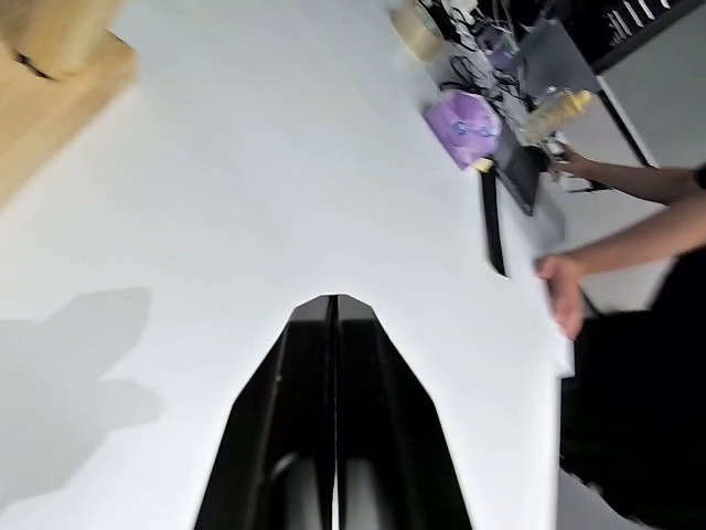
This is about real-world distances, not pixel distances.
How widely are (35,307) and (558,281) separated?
692 millimetres

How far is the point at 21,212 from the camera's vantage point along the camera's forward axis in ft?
0.551

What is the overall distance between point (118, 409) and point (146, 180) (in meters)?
0.141

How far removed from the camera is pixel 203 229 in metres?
0.230

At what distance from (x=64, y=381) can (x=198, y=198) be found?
5.38 inches

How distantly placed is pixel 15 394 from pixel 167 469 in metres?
0.074

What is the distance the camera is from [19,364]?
14.7 cm

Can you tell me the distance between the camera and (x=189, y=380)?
0.187m

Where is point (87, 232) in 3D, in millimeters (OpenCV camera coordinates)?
(-140, -29, 185)

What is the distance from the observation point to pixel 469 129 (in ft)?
1.786

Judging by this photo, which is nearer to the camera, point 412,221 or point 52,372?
point 52,372

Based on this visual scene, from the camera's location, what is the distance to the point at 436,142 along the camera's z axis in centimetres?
55.6

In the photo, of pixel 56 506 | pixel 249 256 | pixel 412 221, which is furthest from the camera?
pixel 412 221

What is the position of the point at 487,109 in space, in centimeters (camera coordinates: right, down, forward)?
(23.7, -28.6, 55.0)

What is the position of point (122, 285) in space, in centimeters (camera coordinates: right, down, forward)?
(-12.1, 0.1, 18.6)

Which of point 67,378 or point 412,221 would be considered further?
point 412,221

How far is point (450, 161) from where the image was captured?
564 millimetres

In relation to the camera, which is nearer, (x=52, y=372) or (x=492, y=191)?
(x=52, y=372)

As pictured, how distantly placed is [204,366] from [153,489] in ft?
0.205

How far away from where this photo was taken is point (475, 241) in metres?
0.499

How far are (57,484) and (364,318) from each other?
0.520ft

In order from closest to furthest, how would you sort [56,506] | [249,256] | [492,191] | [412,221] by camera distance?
[56,506] < [249,256] < [412,221] < [492,191]

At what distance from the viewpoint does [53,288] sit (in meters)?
0.165
